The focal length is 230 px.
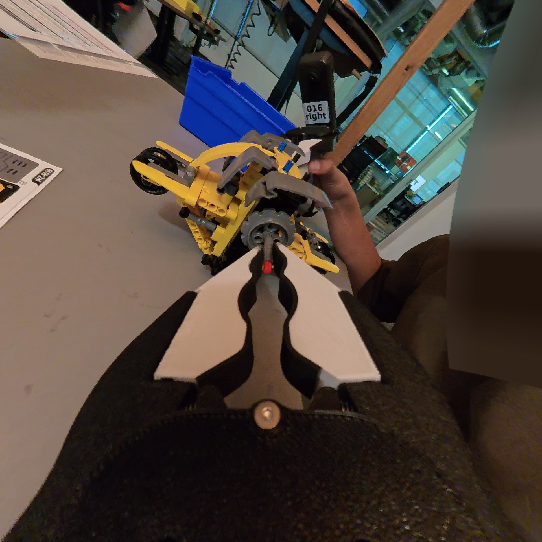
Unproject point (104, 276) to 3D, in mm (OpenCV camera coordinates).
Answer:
(-123, 4, 168)

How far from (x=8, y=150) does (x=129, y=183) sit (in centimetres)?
8.6

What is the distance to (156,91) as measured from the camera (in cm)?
46.3

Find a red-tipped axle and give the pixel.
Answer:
(266, 262)

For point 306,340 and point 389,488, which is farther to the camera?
point 306,340

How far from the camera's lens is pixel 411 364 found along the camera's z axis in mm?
68

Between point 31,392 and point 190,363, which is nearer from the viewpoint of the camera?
point 190,363

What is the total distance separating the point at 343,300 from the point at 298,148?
0.608 ft

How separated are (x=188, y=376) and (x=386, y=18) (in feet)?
21.203

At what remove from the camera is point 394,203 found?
4.394 m

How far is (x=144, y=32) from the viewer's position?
83.58 inches

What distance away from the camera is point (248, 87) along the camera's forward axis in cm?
52.6

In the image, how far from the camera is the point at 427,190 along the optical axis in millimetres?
4095

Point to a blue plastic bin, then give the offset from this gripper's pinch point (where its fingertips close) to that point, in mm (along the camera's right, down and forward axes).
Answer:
(223, 108), offset (-82, -264, 237)

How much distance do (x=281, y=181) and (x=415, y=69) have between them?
9.809ft

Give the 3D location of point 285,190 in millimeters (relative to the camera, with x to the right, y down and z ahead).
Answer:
(10, -54, 153)

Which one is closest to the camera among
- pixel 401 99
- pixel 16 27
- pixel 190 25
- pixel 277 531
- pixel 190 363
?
pixel 277 531

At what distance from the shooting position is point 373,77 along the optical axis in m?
1.289

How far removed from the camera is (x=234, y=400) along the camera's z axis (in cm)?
16.4
